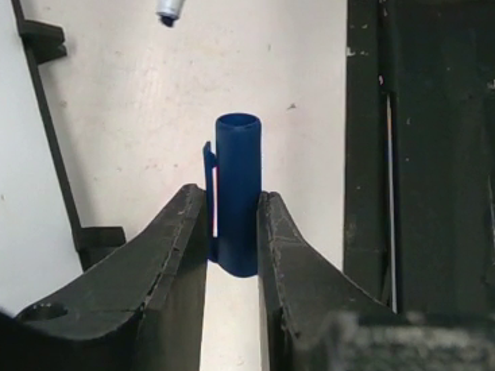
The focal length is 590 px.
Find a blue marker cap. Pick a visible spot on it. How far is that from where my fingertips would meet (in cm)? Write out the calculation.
Where the fingertips would meet: pixel (231, 203), depth ~ 14.9 cm
Blue marker cap: pixel (236, 157), depth ~ 13.9 cm
Forward = object depth - fingertip depth = 13.9 - 14.9 = -1.0 cm
Right of the fingertips ~ 0.2 cm
Down from the fingertips ~ -1.2 cm
Total distance = sqrt(forward**2 + right**2 + down**2) = sqrt((-1.0)**2 + 0.2**2 + (-1.2)**2) = 1.6 cm
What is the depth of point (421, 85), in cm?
41.5
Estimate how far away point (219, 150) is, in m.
0.140
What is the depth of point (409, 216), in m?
0.374
